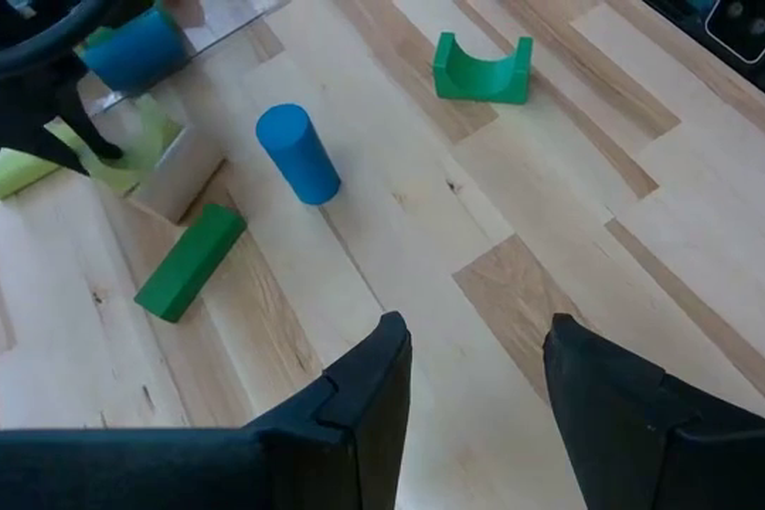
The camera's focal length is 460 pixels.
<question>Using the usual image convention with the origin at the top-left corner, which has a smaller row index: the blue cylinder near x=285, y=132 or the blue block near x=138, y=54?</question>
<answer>the blue block</answer>
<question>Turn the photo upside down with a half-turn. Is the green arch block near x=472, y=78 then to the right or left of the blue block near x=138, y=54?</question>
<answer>left</answer>
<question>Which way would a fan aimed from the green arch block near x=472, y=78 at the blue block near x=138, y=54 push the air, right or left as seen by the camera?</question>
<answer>left</answer>
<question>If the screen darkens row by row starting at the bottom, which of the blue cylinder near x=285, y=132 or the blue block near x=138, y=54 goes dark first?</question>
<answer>the blue cylinder</answer>
